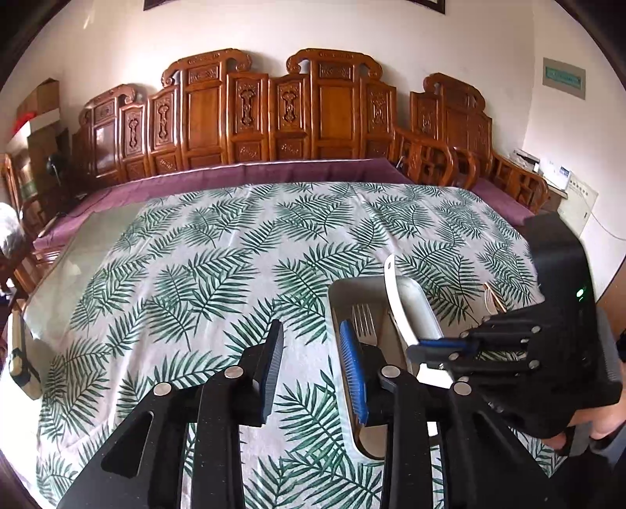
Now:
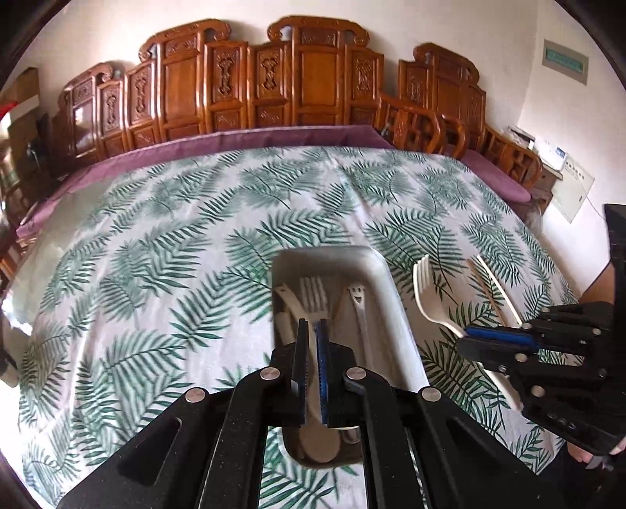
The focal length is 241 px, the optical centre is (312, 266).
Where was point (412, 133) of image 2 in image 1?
[426, 165]
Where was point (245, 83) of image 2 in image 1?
[266, 116]
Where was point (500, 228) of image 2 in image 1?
[511, 253]
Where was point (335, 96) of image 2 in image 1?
[352, 129]
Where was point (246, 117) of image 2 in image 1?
[267, 149]
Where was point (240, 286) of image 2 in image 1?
[292, 312]
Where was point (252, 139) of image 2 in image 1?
[275, 171]
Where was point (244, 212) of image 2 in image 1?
[286, 243]
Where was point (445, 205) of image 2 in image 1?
[462, 235]
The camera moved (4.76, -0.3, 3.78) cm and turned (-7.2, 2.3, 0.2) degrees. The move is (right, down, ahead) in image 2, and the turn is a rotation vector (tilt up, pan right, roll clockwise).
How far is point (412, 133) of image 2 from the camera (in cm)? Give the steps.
Same point in image 1: (426, 165)
Lens distortion: too large to triangulate
Depth ≈ 83.1 cm
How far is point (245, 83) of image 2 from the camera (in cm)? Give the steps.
Same point in image 1: (266, 116)
Lens distortion: too large to triangulate
Depth ≈ 89.3 cm
